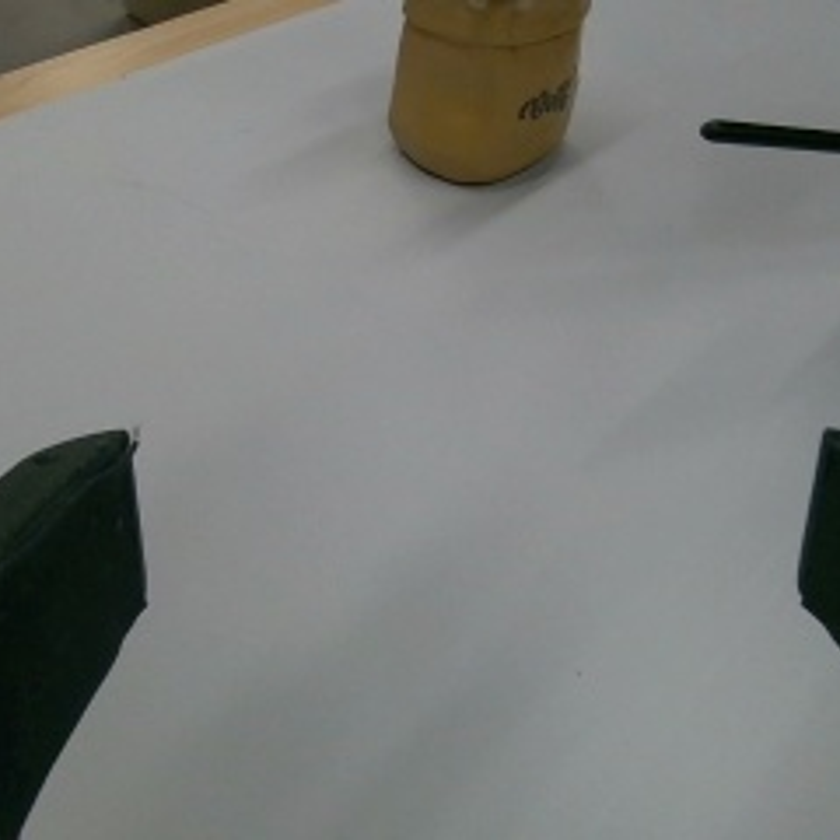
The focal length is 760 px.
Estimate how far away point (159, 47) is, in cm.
46.6
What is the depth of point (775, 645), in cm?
19.4
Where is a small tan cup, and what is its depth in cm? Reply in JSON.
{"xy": [488, 57], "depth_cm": 29.3}
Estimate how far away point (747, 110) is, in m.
0.383
